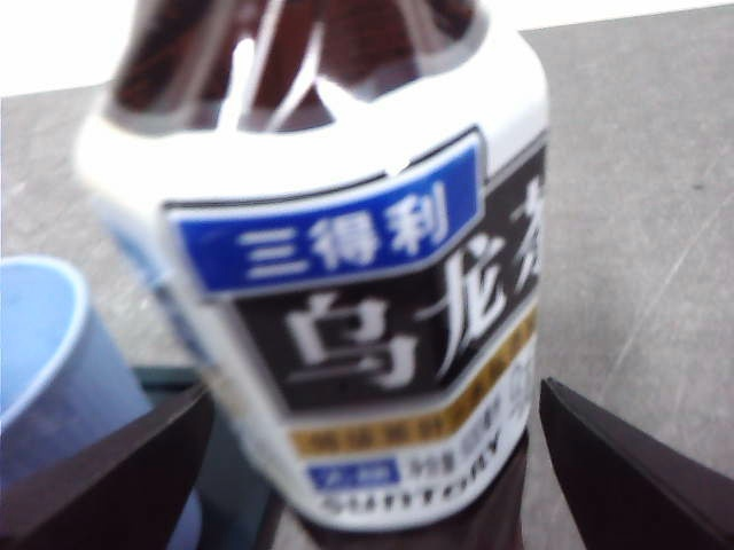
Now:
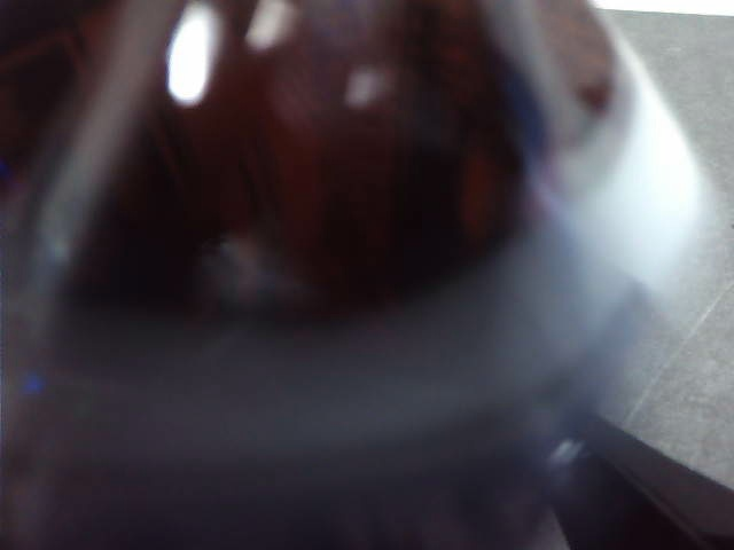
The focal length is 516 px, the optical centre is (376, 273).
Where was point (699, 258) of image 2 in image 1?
[662, 221]
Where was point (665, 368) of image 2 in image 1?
[643, 316]
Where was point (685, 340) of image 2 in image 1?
[658, 291]
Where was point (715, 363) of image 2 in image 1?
[687, 305]
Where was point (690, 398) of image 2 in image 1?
[669, 337]
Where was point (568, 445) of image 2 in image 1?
on the gripper
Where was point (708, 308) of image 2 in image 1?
[675, 261]
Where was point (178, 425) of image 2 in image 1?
on the gripper
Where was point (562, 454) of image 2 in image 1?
on the gripper
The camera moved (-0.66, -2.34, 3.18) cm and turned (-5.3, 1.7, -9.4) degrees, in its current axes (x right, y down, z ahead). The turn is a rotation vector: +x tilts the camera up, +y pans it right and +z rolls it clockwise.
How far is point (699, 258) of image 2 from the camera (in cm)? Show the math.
Same point in image 1: (662, 221)
Lens distortion: small
Without the rotation = (662, 221) rotated by (5.3, -1.7, 9.4) degrees = (653, 220)
Disparity in x = 653 - 699 = -46 px
Pixels from centre = 653 - 376 = 277 px
Depth = (focal length × move right - pixels from centre × move ahead) / disparity = (516 × (-0.66) - 277 × 3.18) / (-46) = (-340.56 - 880.86) / (-46) = -1221.42 / (-46) = 26.6 cm
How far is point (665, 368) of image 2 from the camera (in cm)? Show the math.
Same point in image 1: (643, 316)
Lens distortion: small
Without the rotation = (643, 316) rotated by (5.3, -1.7, 9.4) degrees = (616, 309)
Disparity in y = 309 - 368 = -59 px
Pixels from centre = 309 - 273 = 36 px
Depth = (focal length × move down - pixels from centre × move ahead) / disparity = (516 × (-2.34) - 36 × 3.18) / (-59) = (-1207.44 - 114.48) / (-59) = -1321.92 / (-59) = 22.4 cm
